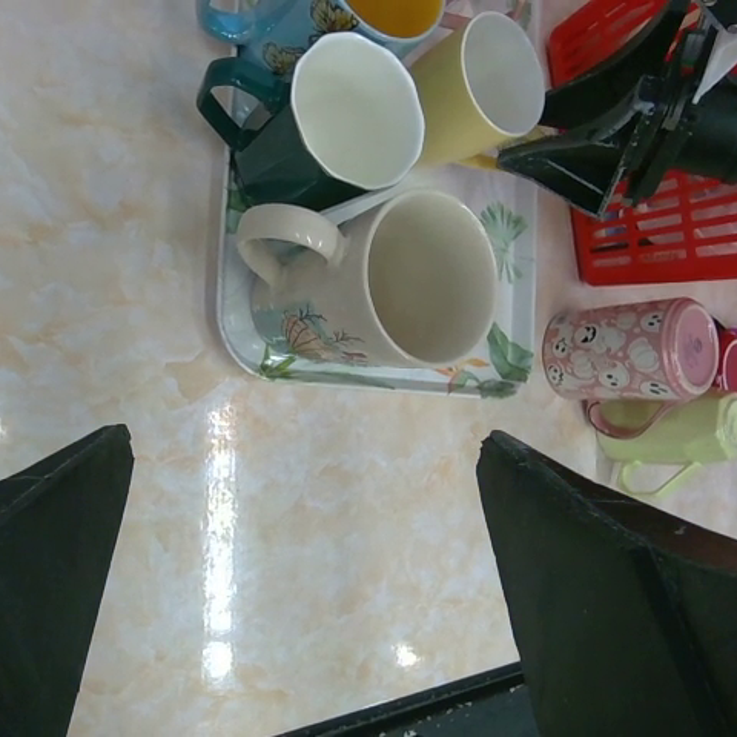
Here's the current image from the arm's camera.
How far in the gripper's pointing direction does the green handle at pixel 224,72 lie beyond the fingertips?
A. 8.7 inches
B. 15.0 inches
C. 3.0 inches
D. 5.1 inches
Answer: A
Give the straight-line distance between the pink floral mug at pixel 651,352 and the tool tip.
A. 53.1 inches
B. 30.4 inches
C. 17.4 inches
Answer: C
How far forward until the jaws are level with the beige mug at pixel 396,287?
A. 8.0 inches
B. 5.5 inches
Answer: A
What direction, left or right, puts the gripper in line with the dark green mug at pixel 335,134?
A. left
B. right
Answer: B
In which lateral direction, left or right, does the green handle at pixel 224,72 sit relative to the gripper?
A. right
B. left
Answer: B
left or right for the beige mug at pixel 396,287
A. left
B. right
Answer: B
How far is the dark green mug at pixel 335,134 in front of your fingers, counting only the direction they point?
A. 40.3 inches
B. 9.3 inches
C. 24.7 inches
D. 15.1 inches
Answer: B
